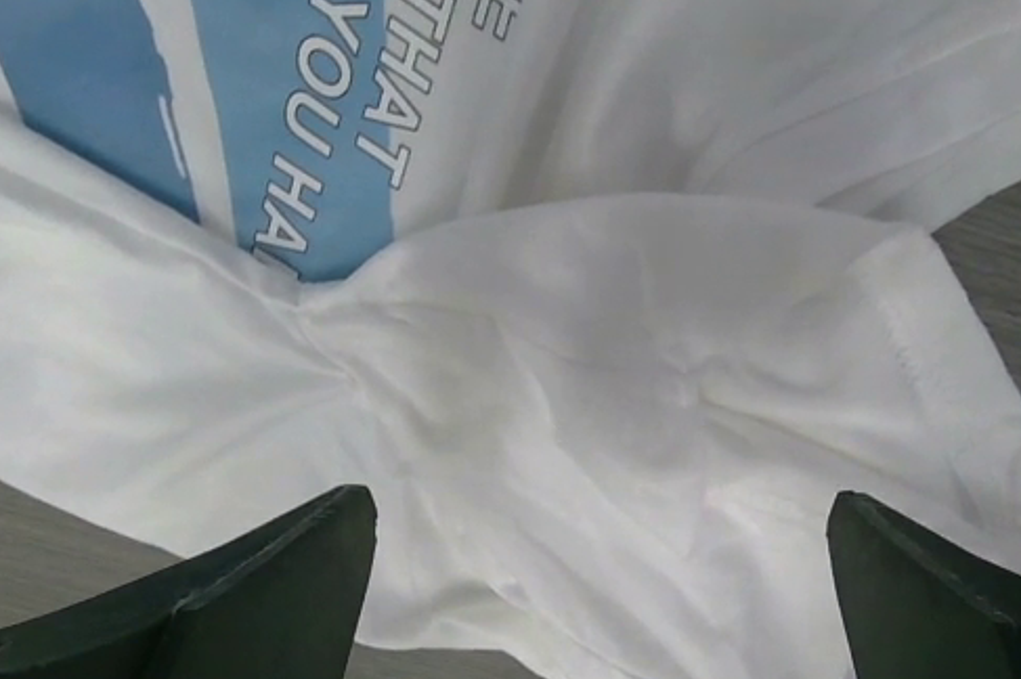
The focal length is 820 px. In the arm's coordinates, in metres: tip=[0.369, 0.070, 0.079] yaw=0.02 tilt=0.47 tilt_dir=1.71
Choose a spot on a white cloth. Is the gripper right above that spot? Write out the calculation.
White cloth: at (604, 409)
Spot straight below the gripper: (609, 412)
Gap right in the image ≈ -0.002 m
Gap up in the image ≈ 0.000 m
Image right, in the arm's axes = (cos(yaw), sin(yaw)) = (cos(0.02), sin(0.02)) = (1.000, 0.020)
Image up, in the arm's axes = (-sin(yaw), cos(yaw)) = (-0.020, 1.000)
Move = gap right * image right + gap up * image up = -0.002 * (1.000, 0.020) + 0.000 * (-0.020, 1.000) = (-0.002, 0.000) m
New position = tip + move = (0.369, 0.070) + (-0.002, 0.000) = (0.367, 0.070) m
Distance to move = sqrt((-0.002)^2 + 0.000^2) = 0.002 m
Lined up (within 0.02 m)? 0.002 < 0.02, so yes
